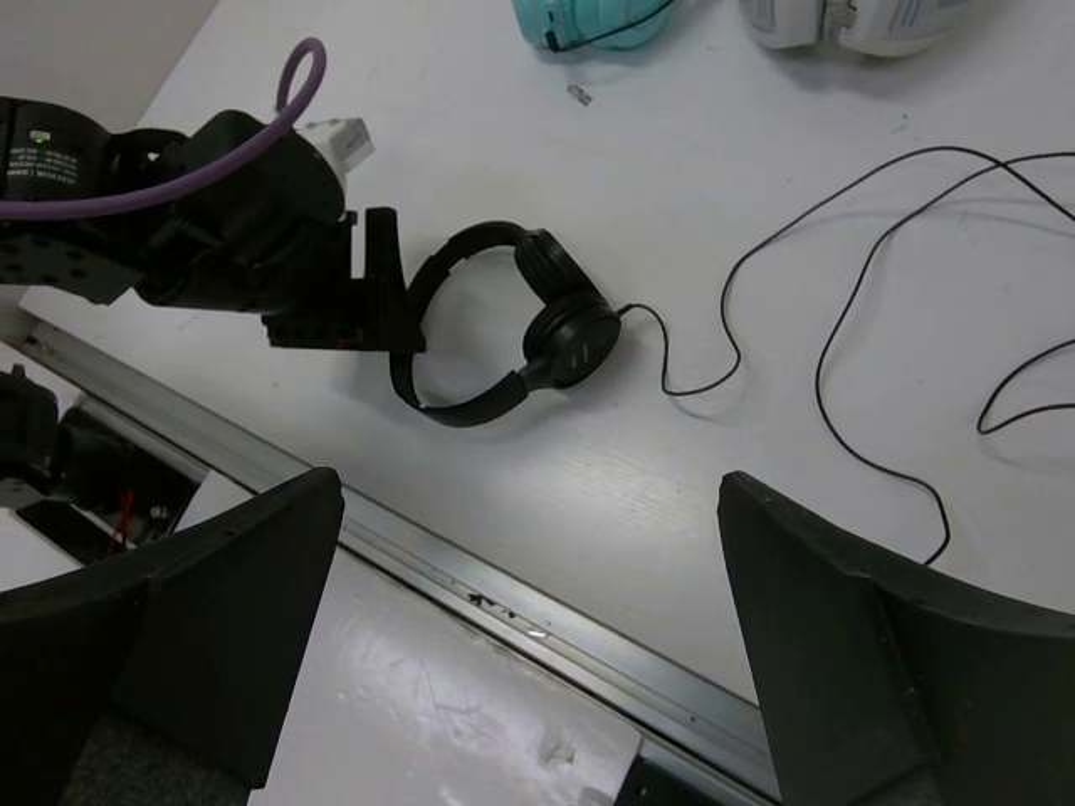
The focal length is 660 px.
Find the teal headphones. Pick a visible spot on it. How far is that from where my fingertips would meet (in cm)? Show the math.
Where the fingertips would meet: at (526, 483), depth ≈ 14.9 cm
Teal headphones: at (561, 26), depth ≈ 54.4 cm
Forward = object depth − fingertip depth = 54.4 − 14.9 = 39.5 cm
Right of the fingertips ≈ 1.4 cm
Down from the fingertips ≈ -32.9 cm
Total distance = √(forward² + right² + down²) = √(39.5² + 1.4² + (-32.9)²) = 51.4 cm
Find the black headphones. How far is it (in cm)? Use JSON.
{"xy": [573, 334], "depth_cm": 42.2}
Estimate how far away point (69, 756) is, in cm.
6.8
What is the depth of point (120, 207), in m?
0.289
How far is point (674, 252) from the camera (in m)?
0.489
